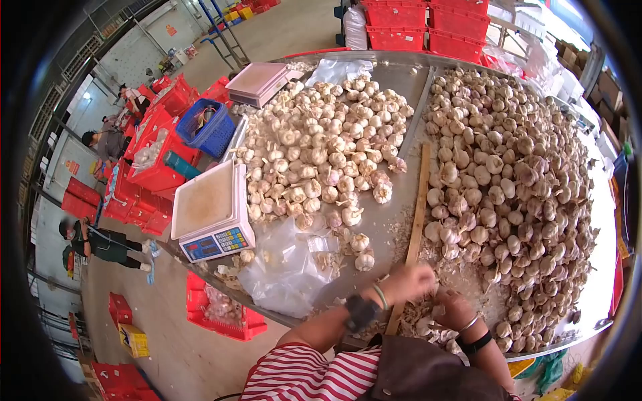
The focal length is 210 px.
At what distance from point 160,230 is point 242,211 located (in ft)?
7.036

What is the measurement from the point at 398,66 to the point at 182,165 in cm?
109.7

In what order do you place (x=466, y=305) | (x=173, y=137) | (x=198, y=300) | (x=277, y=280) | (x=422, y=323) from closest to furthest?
1. (x=466, y=305)
2. (x=422, y=323)
3. (x=277, y=280)
4. (x=173, y=137)
5. (x=198, y=300)

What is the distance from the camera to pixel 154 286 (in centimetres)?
158.1

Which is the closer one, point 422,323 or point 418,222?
point 422,323

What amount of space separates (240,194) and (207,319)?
123.1 centimetres

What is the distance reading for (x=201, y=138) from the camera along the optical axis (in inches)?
27.55

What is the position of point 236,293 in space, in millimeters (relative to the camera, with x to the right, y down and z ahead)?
(-298, 296, 572)

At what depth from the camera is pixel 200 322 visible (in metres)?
1.107

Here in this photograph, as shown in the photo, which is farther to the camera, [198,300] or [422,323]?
[198,300]

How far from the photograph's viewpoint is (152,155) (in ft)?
3.255

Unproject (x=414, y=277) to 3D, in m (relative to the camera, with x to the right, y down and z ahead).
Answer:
(0.174, 0.153, 0.371)

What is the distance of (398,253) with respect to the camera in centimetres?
53.1

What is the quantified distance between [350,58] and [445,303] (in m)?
1.125

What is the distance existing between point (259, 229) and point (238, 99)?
72.2cm

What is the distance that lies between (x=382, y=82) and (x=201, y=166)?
975 millimetres

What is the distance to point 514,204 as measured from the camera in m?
0.377

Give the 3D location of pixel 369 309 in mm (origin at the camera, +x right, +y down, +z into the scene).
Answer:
(73, 189, 323)

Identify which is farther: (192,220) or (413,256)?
(192,220)

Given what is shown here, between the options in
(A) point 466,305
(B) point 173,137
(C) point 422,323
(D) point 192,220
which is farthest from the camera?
(B) point 173,137

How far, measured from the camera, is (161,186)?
1138 mm

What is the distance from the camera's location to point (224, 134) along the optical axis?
31.45 inches

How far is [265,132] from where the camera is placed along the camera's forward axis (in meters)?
0.771
